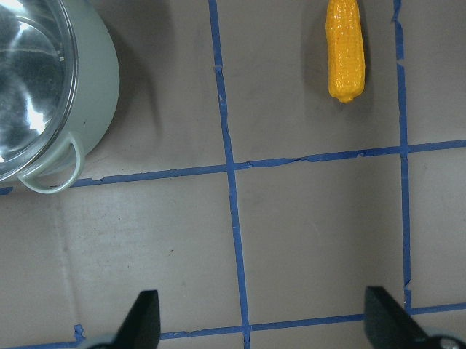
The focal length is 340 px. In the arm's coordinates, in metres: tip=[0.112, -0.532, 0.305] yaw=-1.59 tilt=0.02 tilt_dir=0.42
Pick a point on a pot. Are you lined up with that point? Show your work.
Pot: pixel (41, 138)
Spot straight below the gripper: (245, 199)
Error right in the picture ≈ -0.200 m
Error up in the picture ≈ 0.084 m
Picture right, in the arm's axes = (cos(yaw), sin(yaw)) = (cos(-1.59), sin(-1.59)) = (-0.019, -1.000)
Picture up, in the arm's axes = (-sin(yaw), cos(yaw)) = (1.000, -0.019)
Move = error right × picture right + error up × picture up = -0.200 × (-0.019, -1.000) + 0.084 × (1.000, -0.019) = (0.088, 0.198) m
Goal = tip + move = (0.112, -0.532) + (0.088, 0.198) = (0.200, -0.334) m
Length of the move = √(0.088² + 0.198²) = 0.217 m
Lined up (within 0.02 m)? 0.217 ≥ 0.02, so no
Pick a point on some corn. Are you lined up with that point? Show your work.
Corn: pixel (346, 67)
Spot straight below the gripper: (245, 199)
Error right in the picture ≈ 0.122 m
Error up in the picture ≈ 0.164 m
Picture right, in the arm's axes = (cos(yaw), sin(yaw)) = (cos(-1.59), sin(-1.59)) = (-0.019, -1.000)
Picture up, in the arm's axes = (-sin(yaw), cos(yaw)) = (1.000, -0.019)
Move = error right × picture right + error up × picture up = 0.122 × (-0.019, -1.000) + 0.164 × (1.000, -0.019) = (0.162, -0.125) m
Goal = tip + move = (0.112, -0.532) + (0.162, -0.125) = (0.274, -0.657) m
Length of the move = √(0.162² + (-0.125)²) = 0.205 m
Lined up (within 0.02 m)? 0.205 ≥ 0.02, so no
